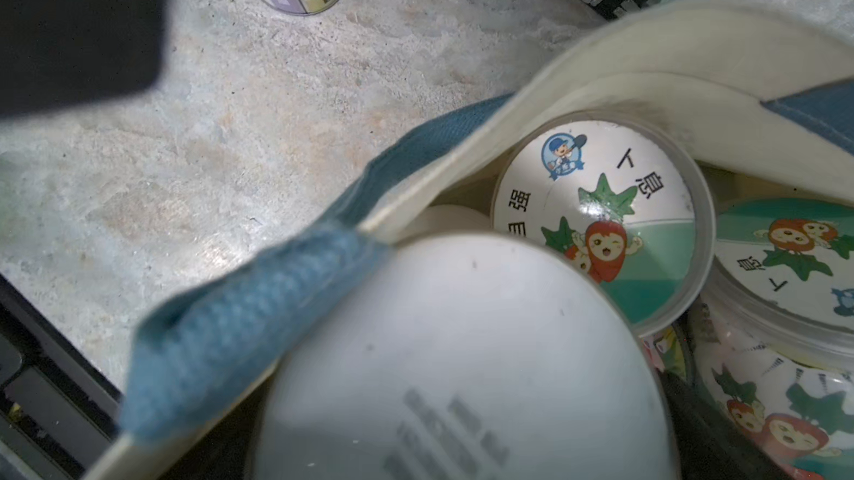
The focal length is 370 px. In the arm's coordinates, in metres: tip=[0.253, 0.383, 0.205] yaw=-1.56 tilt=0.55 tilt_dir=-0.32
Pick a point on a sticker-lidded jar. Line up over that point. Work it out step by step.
Sticker-lidded jar: pixel (834, 313)
Going straight down, the gripper lands at: (428, 268)
Offset right in the picture ≈ 0.124 m
Offset up in the picture ≈ 0.013 m, after correcting for the viewing angle (in raw pixels, the point is below the landing spot)
Picture right, in the arm's axes = (cos(yaw), sin(yaw)) = (cos(-1.56), sin(-1.56)) = (0.011, -1.000)
Picture up, in the arm's axes = (-sin(yaw), cos(yaw)) = (1.000, 0.011)
Move = offset right × picture right + offset up × picture up = 0.124 × (0.011, -1.000) + 0.013 × (1.000, 0.011) = (0.014, -0.124) m
Goal = tip + move = (0.253, 0.383) + (0.014, -0.124) = (0.267, 0.259) m
Length of the move = √(0.014² + (-0.124)²) = 0.125 m
Lined up already (within 0.02 m)? 0.125 ≥ 0.02, so no
